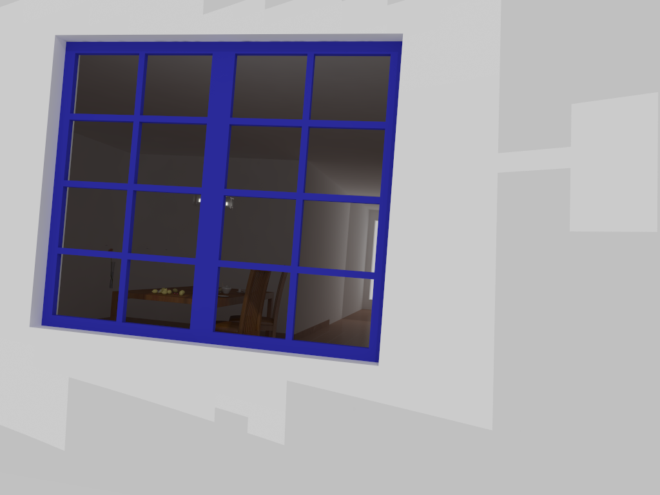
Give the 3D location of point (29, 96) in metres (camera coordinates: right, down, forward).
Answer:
(-1.48, -0.74, 2.82)

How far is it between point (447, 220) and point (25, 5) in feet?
7.63

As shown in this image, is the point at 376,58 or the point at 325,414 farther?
the point at 376,58

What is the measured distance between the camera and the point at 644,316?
223 centimetres

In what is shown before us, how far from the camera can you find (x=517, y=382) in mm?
2318

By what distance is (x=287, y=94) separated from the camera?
188 inches

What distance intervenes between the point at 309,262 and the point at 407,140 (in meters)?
6.02

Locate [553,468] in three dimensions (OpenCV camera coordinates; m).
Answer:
(0.89, 0.88, 2.28)

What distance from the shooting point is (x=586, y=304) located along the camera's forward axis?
228cm

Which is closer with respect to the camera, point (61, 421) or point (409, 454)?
point (409, 454)

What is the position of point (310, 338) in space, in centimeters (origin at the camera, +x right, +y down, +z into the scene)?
(-28, 132, 832)

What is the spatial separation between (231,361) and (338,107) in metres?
3.08

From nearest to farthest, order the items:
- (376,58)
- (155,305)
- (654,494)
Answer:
(654,494), (376,58), (155,305)

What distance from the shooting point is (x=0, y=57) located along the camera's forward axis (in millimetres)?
2858

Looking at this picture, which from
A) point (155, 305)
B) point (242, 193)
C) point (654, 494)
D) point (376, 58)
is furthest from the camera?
point (155, 305)

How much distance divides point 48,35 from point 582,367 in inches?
113

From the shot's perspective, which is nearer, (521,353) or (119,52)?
(521,353)

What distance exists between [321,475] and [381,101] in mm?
3220

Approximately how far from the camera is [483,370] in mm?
2344

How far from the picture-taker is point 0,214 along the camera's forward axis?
2.82m

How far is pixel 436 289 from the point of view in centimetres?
240

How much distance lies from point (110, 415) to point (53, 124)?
145 cm

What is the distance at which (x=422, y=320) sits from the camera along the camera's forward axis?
240 cm
